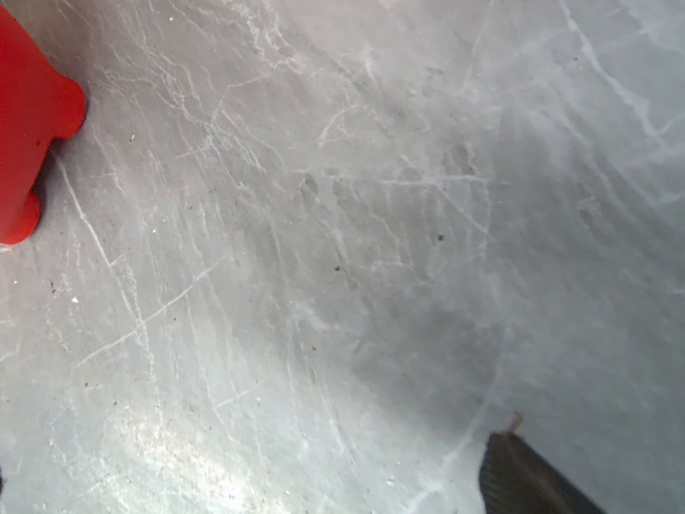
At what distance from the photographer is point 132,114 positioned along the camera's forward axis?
199 mm

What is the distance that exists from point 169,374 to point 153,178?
0.074 metres

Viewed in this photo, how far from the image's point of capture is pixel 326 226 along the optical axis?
17.9 centimetres

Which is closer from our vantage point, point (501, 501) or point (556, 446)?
point (501, 501)

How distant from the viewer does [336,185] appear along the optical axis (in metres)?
0.179

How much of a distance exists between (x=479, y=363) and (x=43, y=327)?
0.173 metres

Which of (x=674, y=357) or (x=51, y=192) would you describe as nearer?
(x=674, y=357)

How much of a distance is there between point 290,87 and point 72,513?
0.584 ft

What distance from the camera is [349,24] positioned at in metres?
0.181

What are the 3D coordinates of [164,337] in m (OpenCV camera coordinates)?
(-0.070, 0.029, 0.189)

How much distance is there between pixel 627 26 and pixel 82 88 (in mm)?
210

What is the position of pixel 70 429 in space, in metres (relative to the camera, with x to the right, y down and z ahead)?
(-0.112, 0.066, 0.195)

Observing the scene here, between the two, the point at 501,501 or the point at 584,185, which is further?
the point at 584,185

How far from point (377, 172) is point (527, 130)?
48 millimetres

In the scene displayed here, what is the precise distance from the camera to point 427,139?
174 mm

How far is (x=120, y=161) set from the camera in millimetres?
198

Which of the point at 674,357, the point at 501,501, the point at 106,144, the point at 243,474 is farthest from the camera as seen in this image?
the point at 106,144

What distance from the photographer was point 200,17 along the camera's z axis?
0.639 feet

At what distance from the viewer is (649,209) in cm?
16.1

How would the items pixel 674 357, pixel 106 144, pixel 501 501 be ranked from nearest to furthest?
pixel 501 501 → pixel 674 357 → pixel 106 144

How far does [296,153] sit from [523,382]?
9.8cm

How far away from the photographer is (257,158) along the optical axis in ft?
0.608

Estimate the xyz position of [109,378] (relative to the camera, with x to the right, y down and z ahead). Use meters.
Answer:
(-0.094, 0.046, 0.193)
